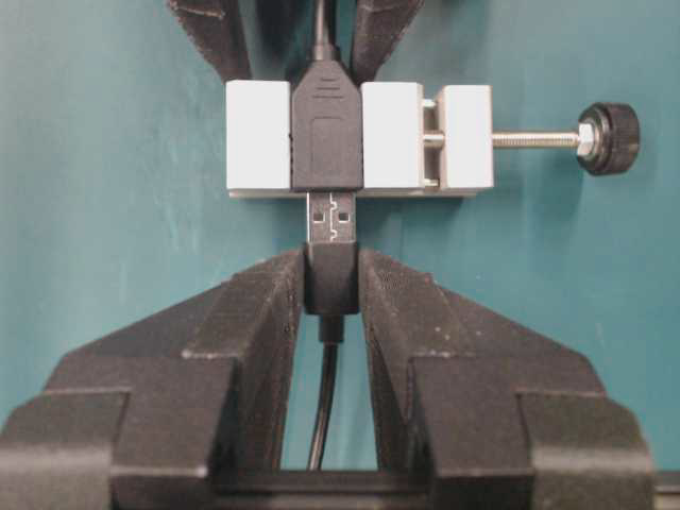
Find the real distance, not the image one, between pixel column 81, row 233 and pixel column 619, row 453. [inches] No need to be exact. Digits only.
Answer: 6
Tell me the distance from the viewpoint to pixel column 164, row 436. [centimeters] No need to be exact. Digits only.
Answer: 7
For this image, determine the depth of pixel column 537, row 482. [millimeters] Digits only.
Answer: 66
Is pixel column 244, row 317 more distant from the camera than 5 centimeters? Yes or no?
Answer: Yes
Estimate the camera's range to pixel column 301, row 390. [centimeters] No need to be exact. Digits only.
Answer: 19
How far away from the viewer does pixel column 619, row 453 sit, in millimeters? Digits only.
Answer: 69
